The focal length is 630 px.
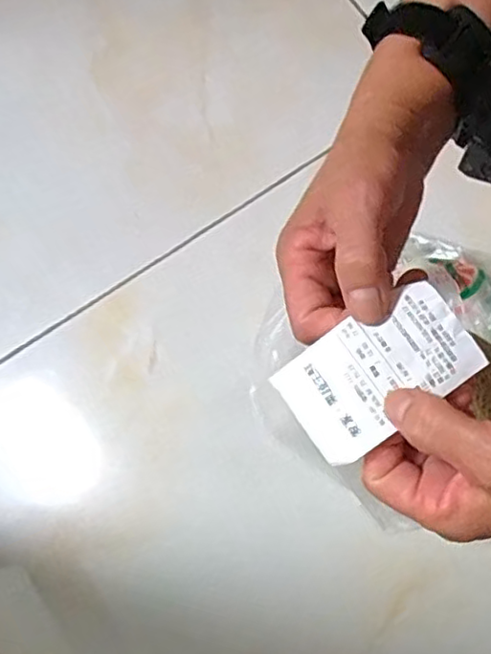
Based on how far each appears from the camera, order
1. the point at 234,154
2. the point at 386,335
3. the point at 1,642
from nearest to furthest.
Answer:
1. the point at 386,335
2. the point at 1,642
3. the point at 234,154

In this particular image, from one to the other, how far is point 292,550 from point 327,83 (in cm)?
44.1

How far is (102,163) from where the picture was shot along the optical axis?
65.0 centimetres

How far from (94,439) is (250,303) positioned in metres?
0.179

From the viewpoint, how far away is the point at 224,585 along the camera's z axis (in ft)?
1.713

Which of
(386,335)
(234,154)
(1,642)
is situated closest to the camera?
(386,335)

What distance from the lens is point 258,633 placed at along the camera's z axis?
506 mm

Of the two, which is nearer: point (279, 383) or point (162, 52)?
point (279, 383)

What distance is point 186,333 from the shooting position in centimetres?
59.2

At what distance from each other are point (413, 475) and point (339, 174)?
0.145 metres

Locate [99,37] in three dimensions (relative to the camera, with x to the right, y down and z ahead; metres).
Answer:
(-0.133, -0.280, 0.681)

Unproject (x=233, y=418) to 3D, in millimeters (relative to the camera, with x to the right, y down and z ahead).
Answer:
(-7, 83, 568)

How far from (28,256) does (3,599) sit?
305 mm

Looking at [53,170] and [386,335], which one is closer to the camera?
[386,335]

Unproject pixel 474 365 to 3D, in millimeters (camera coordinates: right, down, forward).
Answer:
(105, 18, 273)

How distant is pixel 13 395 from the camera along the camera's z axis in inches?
23.59

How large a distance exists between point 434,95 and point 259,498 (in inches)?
13.81

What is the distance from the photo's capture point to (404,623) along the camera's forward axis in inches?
19.33

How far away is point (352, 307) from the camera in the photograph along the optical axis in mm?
284

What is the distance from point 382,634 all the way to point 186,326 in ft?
1.041

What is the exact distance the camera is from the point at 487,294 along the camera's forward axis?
0.493m

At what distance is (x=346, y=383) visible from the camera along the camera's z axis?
0.283m

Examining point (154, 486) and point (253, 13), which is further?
point (253, 13)
